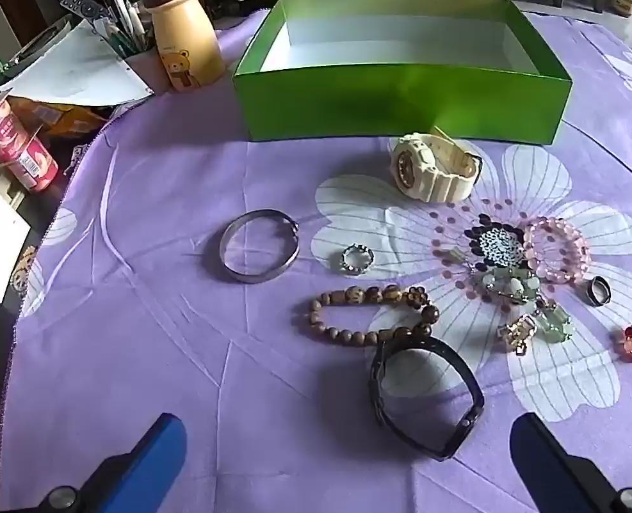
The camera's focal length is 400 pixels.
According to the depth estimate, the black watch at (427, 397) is 8.1 in from the camera.
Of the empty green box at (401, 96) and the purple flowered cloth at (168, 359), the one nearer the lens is the purple flowered cloth.
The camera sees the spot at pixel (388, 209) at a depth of 11.2 in.
